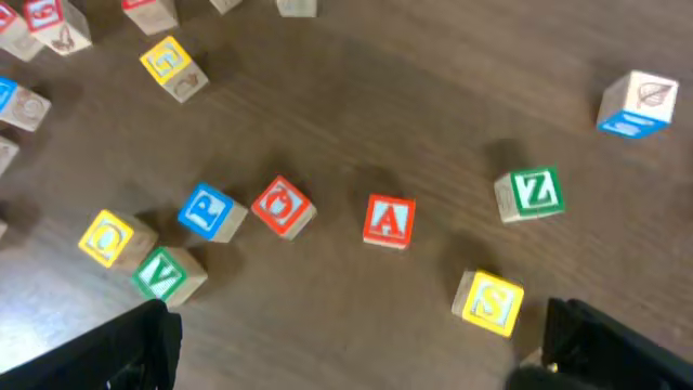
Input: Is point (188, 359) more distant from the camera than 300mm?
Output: nope
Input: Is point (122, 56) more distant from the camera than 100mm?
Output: yep
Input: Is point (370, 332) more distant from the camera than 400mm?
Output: nope
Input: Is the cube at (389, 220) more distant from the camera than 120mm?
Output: yep
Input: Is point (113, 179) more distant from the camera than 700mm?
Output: nope
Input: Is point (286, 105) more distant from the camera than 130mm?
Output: yep
